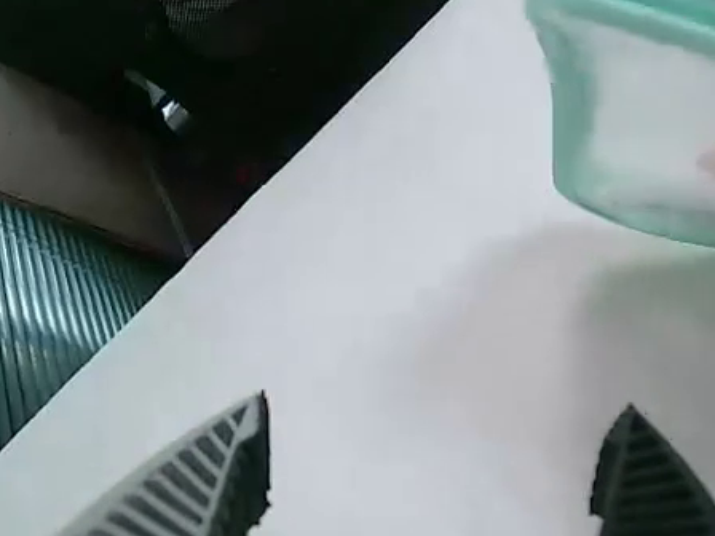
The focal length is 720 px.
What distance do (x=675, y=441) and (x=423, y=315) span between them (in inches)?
5.97

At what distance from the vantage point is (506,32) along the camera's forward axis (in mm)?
480

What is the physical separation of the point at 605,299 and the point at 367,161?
0.651ft

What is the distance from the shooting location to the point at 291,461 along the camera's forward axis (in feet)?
1.446

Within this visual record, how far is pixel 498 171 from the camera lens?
44.1 centimetres

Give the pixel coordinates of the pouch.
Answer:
(688,114)

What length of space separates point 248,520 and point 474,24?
450 millimetres

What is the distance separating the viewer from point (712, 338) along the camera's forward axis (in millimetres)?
338

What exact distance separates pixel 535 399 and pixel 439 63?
0.248 m

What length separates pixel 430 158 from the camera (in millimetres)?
475

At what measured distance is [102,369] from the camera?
1.906 feet

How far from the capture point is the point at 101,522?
9.5 cm

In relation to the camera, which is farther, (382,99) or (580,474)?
(382,99)

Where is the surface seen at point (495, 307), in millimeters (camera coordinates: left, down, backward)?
(-77, 22, -406)

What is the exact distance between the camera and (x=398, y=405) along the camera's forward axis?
41.5cm

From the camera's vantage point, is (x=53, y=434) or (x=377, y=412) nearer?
(x=377, y=412)

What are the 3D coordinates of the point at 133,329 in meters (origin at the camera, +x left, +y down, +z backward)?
(0.183, 0.050, -0.580)
